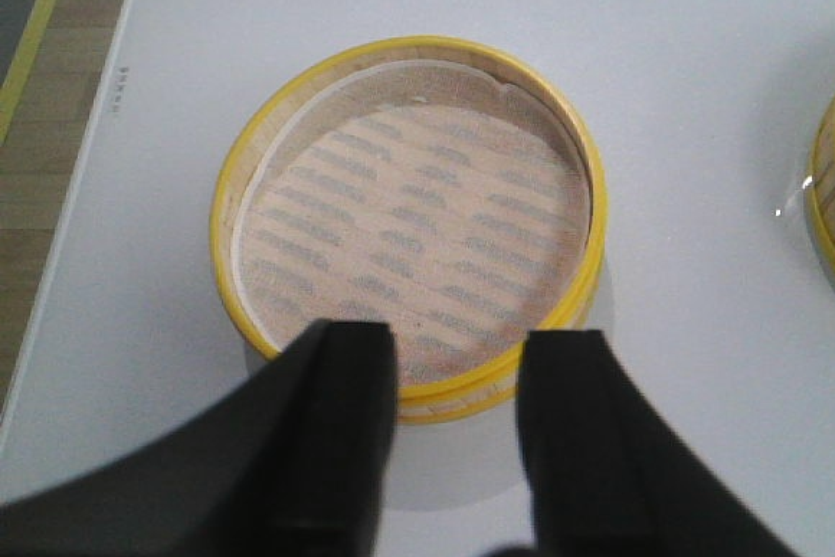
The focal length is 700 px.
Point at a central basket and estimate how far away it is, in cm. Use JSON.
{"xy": [413, 187], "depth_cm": 44.8}
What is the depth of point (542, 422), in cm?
9.2
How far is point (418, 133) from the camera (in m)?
0.462
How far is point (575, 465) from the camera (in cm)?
8.3
